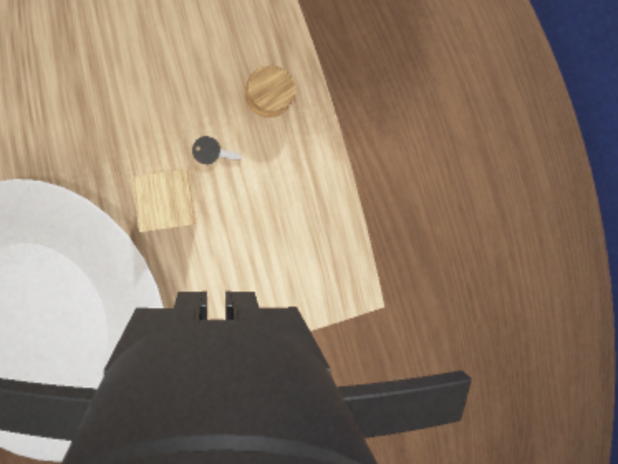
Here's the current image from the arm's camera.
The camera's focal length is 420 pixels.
- the point at (x=297, y=136) z distance from camera (m): 0.345
- depth of the cylinder at (x=269, y=91) (m): 0.317
- farther one between the key at (x=211, y=151) and the point at (x=526, y=145): point at (x=526, y=145)
- the point at (x=557, y=297)/the cube at (x=164, y=199) closer to camera: cube at (x=164, y=199)
- further back: the plate at (x=24, y=295) or the point at (x=564, y=350): point at (x=564, y=350)
